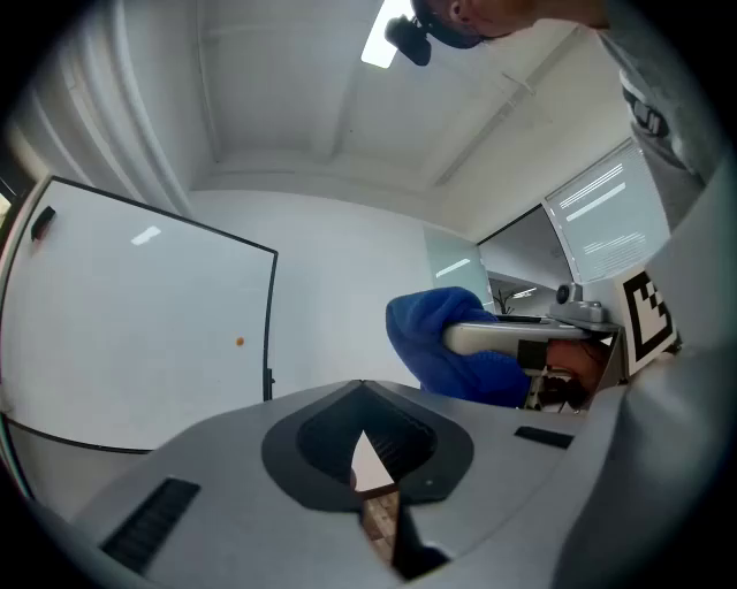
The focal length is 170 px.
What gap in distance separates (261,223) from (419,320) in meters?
1.55

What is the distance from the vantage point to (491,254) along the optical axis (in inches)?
83.97

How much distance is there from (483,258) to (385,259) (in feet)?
4.80

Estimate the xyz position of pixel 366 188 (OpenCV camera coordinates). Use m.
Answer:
(-0.019, -1.269, 1.872)

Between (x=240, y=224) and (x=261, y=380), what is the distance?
3.970 ft

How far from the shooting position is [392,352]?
1292mm

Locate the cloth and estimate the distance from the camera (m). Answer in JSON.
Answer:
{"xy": [443, 344], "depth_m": 0.116}

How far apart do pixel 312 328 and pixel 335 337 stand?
0.17 metres

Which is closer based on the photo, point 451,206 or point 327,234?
point 327,234

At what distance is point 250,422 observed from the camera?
0.05 meters

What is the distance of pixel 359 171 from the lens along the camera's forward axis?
6.374ft

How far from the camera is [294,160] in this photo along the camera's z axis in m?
1.68

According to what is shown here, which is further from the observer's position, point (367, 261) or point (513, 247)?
point (513, 247)

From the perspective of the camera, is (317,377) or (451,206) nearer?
(317,377)

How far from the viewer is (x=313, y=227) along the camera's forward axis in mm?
1380

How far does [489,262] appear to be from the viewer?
2055 millimetres

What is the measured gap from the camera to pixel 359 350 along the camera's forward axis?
1.22 meters

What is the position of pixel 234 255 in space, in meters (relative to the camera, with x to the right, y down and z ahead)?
(-0.602, -0.175, 0.659)
